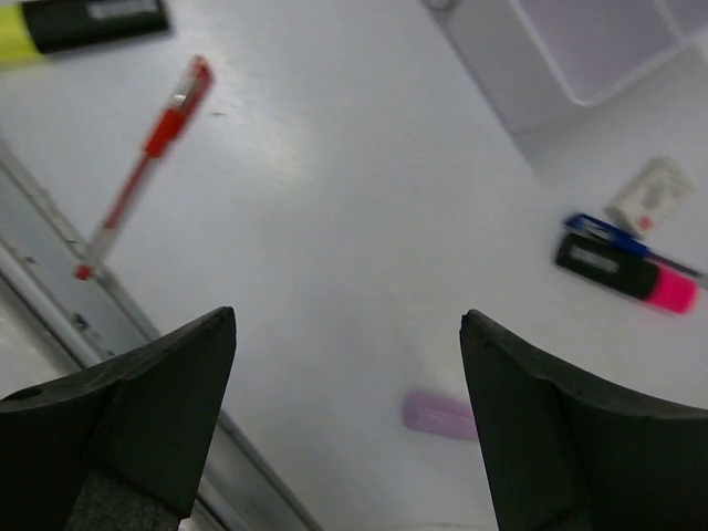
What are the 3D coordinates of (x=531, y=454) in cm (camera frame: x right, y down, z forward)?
(3.3, 3.8, 8.6)

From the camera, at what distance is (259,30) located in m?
0.263

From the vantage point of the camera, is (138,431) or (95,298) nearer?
(138,431)

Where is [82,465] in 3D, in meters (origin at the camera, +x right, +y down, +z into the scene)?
(-0.046, 0.033, 0.070)

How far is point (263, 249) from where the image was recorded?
272 mm

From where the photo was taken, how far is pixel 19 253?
0.252 meters

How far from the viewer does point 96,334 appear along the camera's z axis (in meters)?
0.261

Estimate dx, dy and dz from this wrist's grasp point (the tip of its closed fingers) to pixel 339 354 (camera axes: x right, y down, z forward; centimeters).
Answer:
(-1.0, 4.1, 13.4)

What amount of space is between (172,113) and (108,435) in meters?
0.229

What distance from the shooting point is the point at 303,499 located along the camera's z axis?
0.936 ft

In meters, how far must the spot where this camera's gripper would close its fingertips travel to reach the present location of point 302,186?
0.144

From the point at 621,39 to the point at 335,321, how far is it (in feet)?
0.751

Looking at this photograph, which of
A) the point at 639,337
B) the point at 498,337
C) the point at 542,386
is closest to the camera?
the point at 542,386

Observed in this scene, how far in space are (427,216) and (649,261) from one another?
0.553ft

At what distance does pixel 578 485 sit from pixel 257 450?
25.1 centimetres

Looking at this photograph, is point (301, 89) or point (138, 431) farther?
point (301, 89)

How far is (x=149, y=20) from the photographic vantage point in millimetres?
244

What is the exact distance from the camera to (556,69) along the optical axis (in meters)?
0.224

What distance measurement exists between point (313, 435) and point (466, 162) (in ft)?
0.676

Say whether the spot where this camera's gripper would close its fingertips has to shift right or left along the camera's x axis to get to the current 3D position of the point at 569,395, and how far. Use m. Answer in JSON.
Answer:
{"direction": "right", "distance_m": 0.042}

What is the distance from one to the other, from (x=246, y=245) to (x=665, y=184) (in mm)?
293

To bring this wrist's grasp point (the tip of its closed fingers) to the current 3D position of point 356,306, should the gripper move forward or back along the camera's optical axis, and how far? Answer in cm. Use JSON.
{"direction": "forward", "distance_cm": 13.3}

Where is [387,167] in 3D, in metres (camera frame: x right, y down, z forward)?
(0.015, -0.061, 0.280)

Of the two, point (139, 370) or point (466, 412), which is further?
point (466, 412)

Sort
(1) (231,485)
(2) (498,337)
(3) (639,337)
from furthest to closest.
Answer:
(3) (639,337) → (1) (231,485) → (2) (498,337)

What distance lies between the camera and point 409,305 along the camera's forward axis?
28.7 centimetres

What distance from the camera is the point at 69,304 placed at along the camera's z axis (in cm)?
25.8
